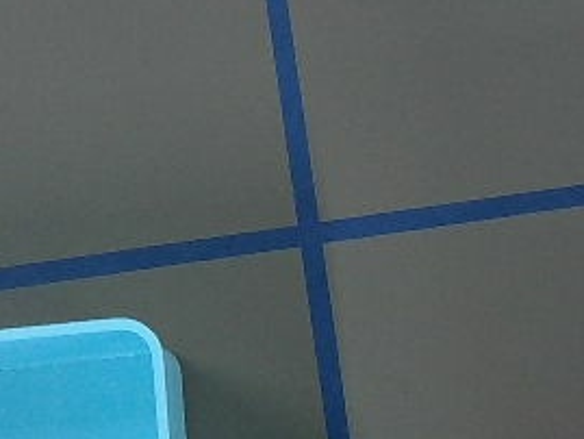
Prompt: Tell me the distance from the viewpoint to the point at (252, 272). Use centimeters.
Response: 46.4 centimeters

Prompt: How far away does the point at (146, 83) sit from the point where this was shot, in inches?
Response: 18.8 inches

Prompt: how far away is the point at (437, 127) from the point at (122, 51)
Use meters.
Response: 0.152 meters

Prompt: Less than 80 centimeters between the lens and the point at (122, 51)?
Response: Yes

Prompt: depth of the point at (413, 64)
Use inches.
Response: 18.7 inches

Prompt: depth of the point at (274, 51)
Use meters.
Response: 0.477 meters

